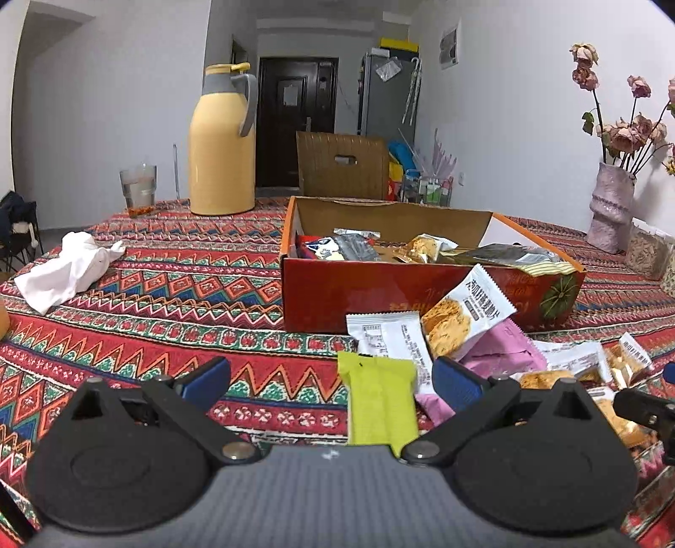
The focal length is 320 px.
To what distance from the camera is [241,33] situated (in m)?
2.808

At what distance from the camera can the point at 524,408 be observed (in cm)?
8.0

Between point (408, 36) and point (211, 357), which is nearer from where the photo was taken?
point (211, 357)

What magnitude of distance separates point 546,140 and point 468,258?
45.29 inches

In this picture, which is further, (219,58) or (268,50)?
(268,50)

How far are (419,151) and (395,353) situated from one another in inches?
115.52

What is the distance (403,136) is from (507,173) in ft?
5.830

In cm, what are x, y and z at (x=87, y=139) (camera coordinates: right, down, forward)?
(-243.7, -142.3, 219.1)

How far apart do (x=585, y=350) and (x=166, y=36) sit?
128.64 inches

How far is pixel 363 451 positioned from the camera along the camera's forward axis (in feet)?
0.197

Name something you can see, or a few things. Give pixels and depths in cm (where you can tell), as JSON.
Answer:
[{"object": "crumpled white tissue", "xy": [70, 266], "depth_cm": 27.8}, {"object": "pink packet", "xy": [502, 354], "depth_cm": 22.1}, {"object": "lime-green bar", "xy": [382, 401], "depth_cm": 17.2}, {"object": "red cardboard box", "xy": [329, 291], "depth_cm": 24.9}, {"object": "yellow thermos jug", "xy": [222, 143], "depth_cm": 53.0}, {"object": "glass", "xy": [138, 190]}]

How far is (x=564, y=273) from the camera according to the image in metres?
0.244

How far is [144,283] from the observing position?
1.066 feet

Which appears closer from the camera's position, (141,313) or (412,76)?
(141,313)

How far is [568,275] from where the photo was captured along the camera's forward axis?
0.865ft

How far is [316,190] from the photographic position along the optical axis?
47.18 inches

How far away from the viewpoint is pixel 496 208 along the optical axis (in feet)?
4.847

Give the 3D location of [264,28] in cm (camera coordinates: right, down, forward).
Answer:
(-97.8, -364.8, 336.1)
